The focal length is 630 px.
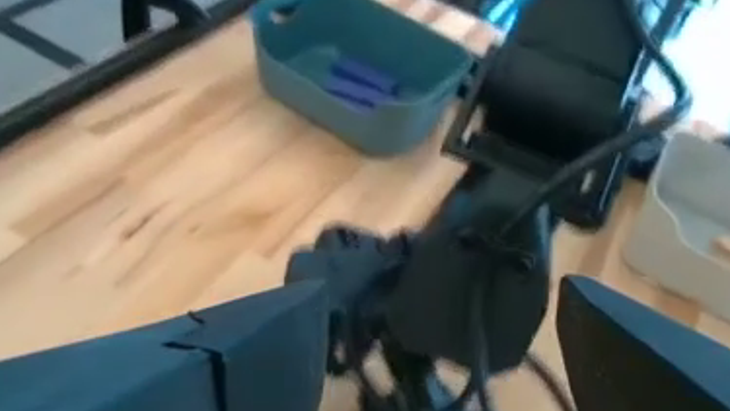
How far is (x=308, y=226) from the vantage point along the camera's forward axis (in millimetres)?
534

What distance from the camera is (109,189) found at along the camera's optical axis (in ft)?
1.719

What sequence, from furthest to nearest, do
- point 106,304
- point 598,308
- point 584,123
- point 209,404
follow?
point 106,304 → point 584,123 → point 598,308 → point 209,404

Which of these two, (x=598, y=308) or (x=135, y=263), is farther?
(x=135, y=263)

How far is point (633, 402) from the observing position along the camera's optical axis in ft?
0.255

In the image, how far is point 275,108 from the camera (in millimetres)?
639

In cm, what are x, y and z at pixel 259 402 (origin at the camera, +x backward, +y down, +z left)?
(-7.1, 2.2, 1.2)

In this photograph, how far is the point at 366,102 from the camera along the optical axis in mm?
647

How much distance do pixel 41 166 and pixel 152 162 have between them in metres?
0.087

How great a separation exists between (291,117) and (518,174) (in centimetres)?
39.3

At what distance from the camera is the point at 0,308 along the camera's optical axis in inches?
17.02

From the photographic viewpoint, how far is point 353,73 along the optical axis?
0.683 m

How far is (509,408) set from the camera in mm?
445

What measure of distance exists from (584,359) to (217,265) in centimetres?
42.4

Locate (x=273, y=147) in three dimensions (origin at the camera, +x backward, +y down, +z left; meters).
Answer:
(-0.597, -0.055, 0.086)

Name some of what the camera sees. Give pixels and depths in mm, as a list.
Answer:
- dark teal tray (359, 74): 682 mm

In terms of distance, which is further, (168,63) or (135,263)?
(168,63)

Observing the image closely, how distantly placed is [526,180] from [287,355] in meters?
0.205
